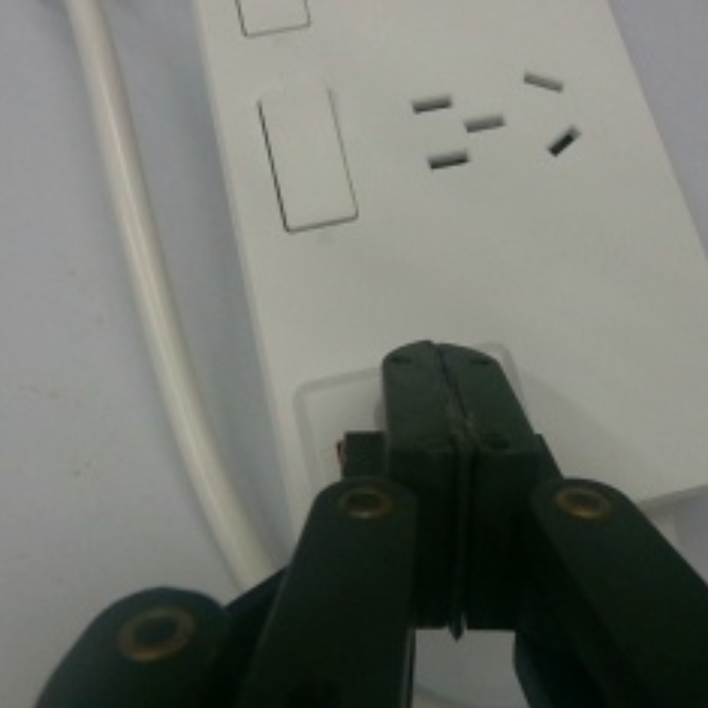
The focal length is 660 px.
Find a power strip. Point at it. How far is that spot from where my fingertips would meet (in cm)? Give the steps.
Where the fingertips would meet: pixel (427, 399), depth: about 11.2 cm
Power strip: pixel (492, 227), depth: about 12.1 cm
Forward = object depth - fingertip depth = 12.1 - 11.2 = 0.9 cm
Right of the fingertips: about 1.3 cm
Down from the fingertips: about -3.1 cm
Total distance = sqrt(forward^2 + right^2 + down^2) = sqrt(0.9^2 + 1.3^2 + (-3.1)^2) = 3.5 cm
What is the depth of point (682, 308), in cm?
11.8
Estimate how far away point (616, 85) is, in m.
0.130
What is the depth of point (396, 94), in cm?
12.8
